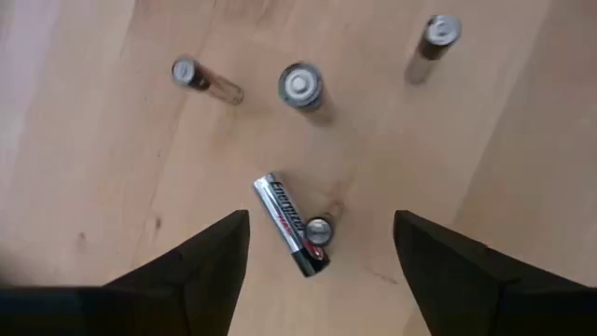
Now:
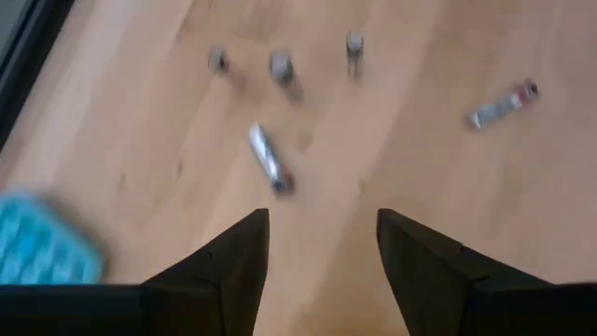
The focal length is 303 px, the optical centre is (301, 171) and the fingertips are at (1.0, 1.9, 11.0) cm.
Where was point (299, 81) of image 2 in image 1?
[331, 99]
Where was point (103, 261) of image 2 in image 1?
out of view
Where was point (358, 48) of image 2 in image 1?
[448, 41]
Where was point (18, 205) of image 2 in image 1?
out of view
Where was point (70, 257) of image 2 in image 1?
out of view
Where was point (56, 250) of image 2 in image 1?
out of view
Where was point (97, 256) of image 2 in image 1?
out of view
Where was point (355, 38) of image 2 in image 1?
[447, 27]
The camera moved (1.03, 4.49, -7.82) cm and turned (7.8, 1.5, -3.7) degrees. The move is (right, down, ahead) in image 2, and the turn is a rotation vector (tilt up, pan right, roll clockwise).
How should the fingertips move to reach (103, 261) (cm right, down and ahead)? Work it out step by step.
Match in image 1: out of view, so can't triangulate
Estimated depth ~ 23.3 cm
Right of the camera ~ -15.4 cm
Down from the camera ~ 7.1 cm
From the fingertips = (right, down, depth) - fingertips = (-15.4, 7.1, 23.3) - (1.0, 1.9, 11.0) = (-16.4, 5.2, 12.3) cm
If I closed now, would that point be between the fingertips? no
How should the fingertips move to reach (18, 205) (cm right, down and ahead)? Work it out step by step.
Match in image 1: out of view, so can't triangulate
Estimated depth ~ 23.5 cm
Right of the camera ~ -22.2 cm
Down from the camera ~ 2.7 cm
From the fingertips = (right, down, depth) - fingertips = (-22.2, 2.7, 23.5) - (1.0, 1.9, 11.0) = (-23.2, 0.8, 12.5) cm
If I closed now, would that point be between the fingertips? no
